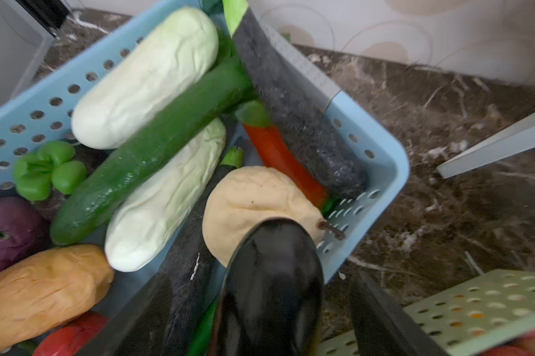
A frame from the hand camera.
Question: How far is the blue basket seen at x=22, y=135 laterally from where the fingertips are?
Answer: Left: 172 mm.

Question: left or right to line up w/ the dark eggplant seen at x=315, y=142?
Answer: Right.

Question: Relative move from jaws to the pale green slotted basket seen at x=479, y=314?
Answer: Right: 136 mm; down: 55 mm; forward: 21 mm.

Question: How much does the wrist need to advance for the fingertips to be even with the blue basket seen at x=22, y=135?
Answer: 95 mm.

Question: In the eye-in-hand camera, how far vertically is the blue basket seen at x=22, y=135 from the gripper's approach line?
Answer: Up: 27 mm.

Question: Find the gripper-frame vertical offset from the pointing axis to the dark eggplant seen at x=315, y=142.
Answer: Up: 29 mm.

